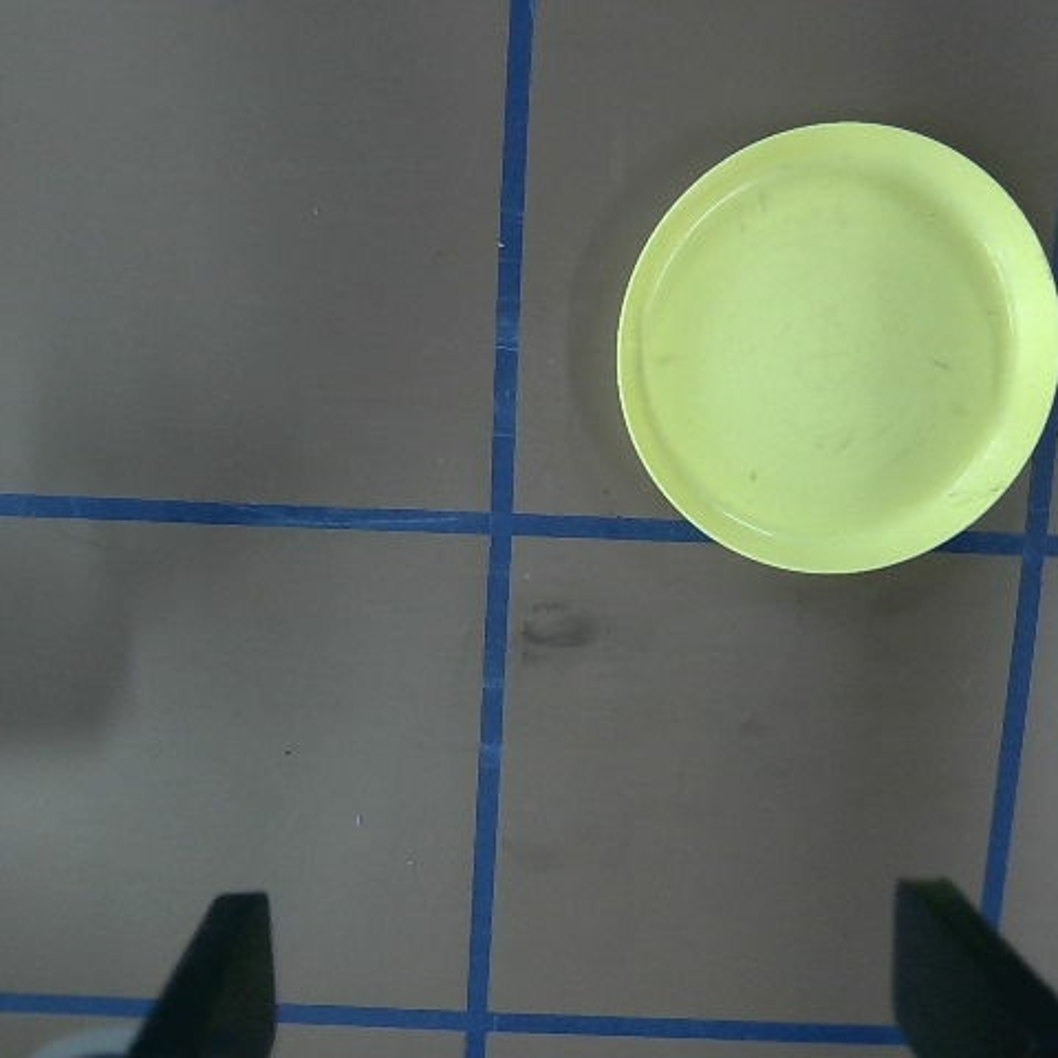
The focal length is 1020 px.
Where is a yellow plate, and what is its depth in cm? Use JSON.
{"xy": [840, 344], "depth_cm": 43.9}
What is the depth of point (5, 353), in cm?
44.3
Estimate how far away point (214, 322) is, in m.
0.441
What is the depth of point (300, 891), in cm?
47.8
